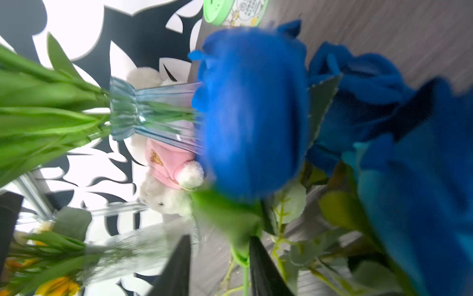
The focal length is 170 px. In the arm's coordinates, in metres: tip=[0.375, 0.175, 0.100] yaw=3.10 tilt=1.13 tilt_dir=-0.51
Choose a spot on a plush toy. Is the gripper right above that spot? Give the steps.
Plush toy: at (175, 174)
Going straight down, the gripper lands at: (243, 239)
Offset right in the image ~ -0.262 m
Offset up in the image ~ -0.008 m, after correcting for the viewing angle (in raw pixels, the point is above the landing spot)
Image right, in the arm's axes = (cos(yaw), sin(yaw)) = (cos(3.10), sin(3.10)) = (-0.999, 0.042)
Image up, in the arm's axes = (-sin(yaw), cos(yaw)) = (-0.042, -0.999)
Move = offset right * image right + offset up * image up = -0.262 * (-0.999, 0.042) + (-0.008) * (-0.042, -0.999) = (0.262, -0.003) m
Target = tip + move = (0.375, 0.175) + (0.262, -0.003) = (0.637, 0.172) m
Distance to move = sqrt(0.262**2 + (-0.003)**2) = 0.262 m
Lined up (within 0.02 m)? 0.262 >= 0.02, so no
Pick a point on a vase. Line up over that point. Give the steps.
Vase: at (155, 113)
Going straight down, the gripper lands at: (243, 239)
Offset right in the image ~ -0.104 m
Offset up in the image ~ 0.081 m
Image right, in the arm's axes = (cos(yaw), sin(yaw)) = (cos(3.10), sin(3.10)) = (-0.999, 0.042)
Image up, in the arm's axes = (-sin(yaw), cos(yaw)) = (-0.042, -0.999)
Move = offset right * image right + offset up * image up = -0.104 * (-0.999, 0.042) + 0.081 * (-0.042, -0.999) = (0.100, -0.085) m
Target = tip + move = (0.375, 0.175) + (0.100, -0.085) = (0.475, 0.090) m
Distance to move = sqrt(0.100**2 + (-0.085)**2) = 0.131 m
Lined up before the move (within 0.02 m)? 0.131 >= 0.02, so no
